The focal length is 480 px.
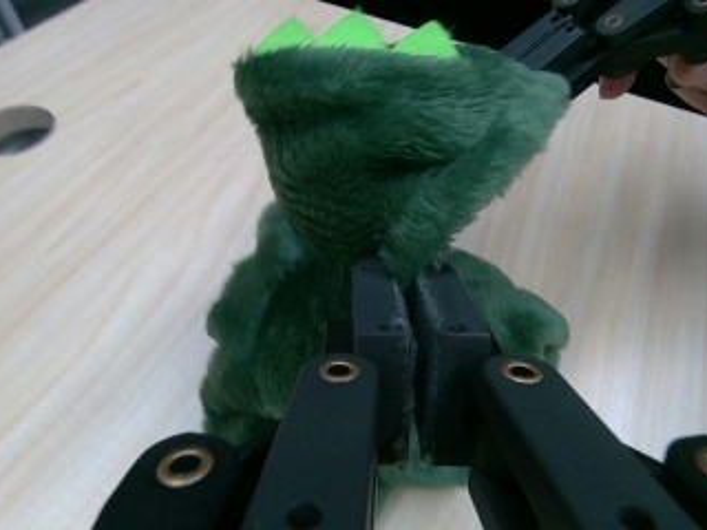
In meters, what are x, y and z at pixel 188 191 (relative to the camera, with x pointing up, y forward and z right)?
(0.043, 0.278, -0.095)

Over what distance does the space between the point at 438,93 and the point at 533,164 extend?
9.53 inches

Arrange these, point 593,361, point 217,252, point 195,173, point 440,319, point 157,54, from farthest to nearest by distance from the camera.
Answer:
point 157,54 → point 195,173 → point 217,252 → point 593,361 → point 440,319

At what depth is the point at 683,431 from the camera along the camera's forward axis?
0.679 ft

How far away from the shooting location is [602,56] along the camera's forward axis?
0.15 m

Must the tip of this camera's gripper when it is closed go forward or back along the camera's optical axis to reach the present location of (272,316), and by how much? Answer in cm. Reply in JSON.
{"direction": "forward", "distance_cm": 2.4}

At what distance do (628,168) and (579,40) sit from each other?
0.639ft

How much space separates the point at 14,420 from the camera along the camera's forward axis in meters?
0.20

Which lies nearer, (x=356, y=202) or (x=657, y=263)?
(x=356, y=202)

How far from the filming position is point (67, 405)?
202 mm

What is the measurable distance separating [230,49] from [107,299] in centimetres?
22.9

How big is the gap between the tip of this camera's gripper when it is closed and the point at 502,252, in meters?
0.17

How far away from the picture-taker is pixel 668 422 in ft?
0.69

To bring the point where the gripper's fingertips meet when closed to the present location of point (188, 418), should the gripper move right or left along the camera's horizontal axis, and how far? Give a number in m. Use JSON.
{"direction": "left", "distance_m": 0.079}

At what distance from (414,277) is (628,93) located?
0.35 metres

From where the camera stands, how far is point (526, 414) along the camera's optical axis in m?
0.06

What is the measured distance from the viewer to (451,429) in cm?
7.7

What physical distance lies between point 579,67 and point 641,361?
0.15m

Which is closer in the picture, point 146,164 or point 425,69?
point 425,69

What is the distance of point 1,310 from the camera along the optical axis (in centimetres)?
22.7

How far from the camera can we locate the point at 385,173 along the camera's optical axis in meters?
0.10

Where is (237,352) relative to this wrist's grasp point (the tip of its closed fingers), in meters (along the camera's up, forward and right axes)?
(-0.020, 0.037, -0.047)

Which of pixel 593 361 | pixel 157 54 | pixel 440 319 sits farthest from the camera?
pixel 157 54

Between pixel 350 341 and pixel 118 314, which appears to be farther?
pixel 118 314

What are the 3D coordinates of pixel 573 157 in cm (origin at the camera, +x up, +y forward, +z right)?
(7.0, 31.2, 14.4)

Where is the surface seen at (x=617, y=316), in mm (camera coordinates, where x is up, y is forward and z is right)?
(-26, 241, 134)

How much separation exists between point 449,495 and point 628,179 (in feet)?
0.76
